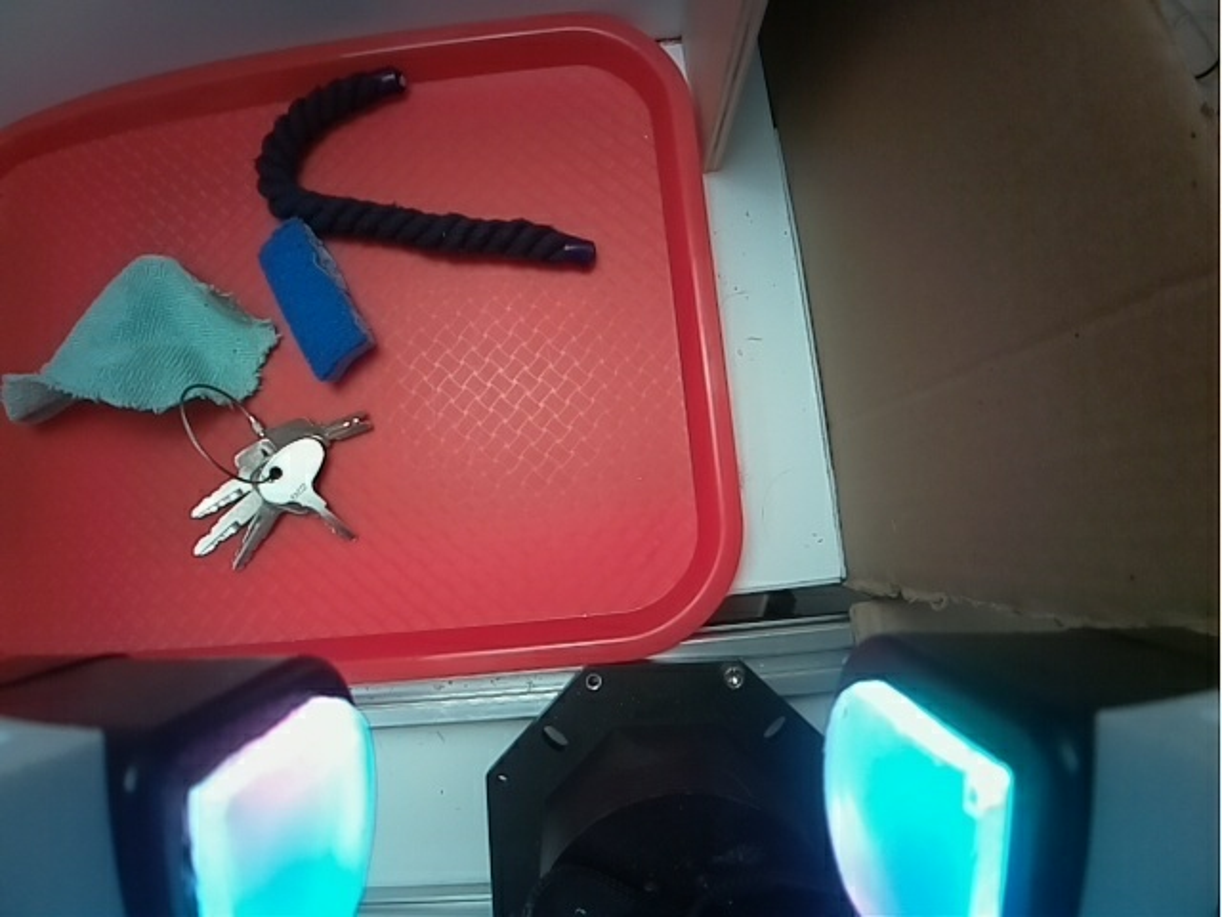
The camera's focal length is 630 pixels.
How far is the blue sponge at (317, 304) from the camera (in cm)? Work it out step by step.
Real size ~ 7.2 cm
Edges: (279, 227), (348, 366)
Size in pixels = sqrt((348 - 279)**2 + (366 - 227)**2) = 155 px
Distance from the camera = focal length * real size / size in pixels = 630 * 7.2 / 155 = 29.3 cm
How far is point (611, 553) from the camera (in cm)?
28.8
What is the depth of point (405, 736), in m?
0.285
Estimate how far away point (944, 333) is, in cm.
18.9
